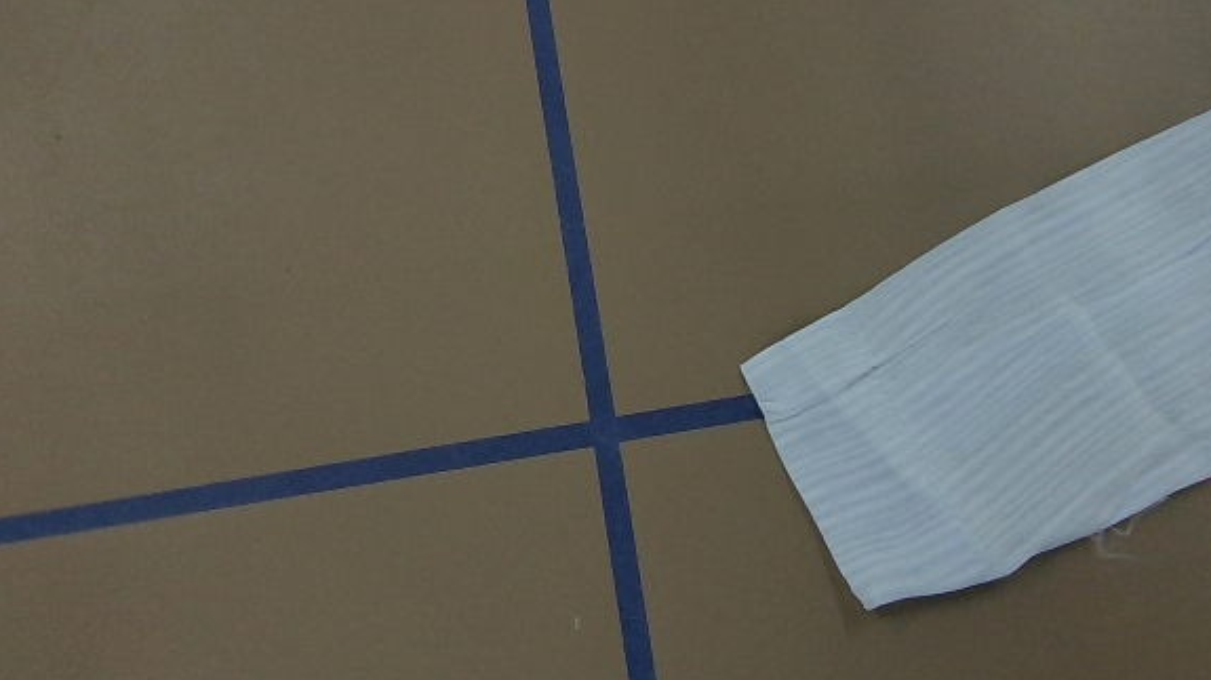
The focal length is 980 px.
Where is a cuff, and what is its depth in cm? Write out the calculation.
Location: (993, 453)
Opposite edges: (1017, 202), (1158, 501)
Apparent size = sqrt((1158 - 1017)**2 + (501 - 202)**2) = 331 px
Physical size ~ 12.3 cm
Distance = focal length * physical size / apparent size = 980 * 12.3 / 331 = 36.4 cm
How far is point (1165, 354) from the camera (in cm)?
37.6
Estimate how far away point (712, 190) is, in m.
0.40
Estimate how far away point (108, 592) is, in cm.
36.6
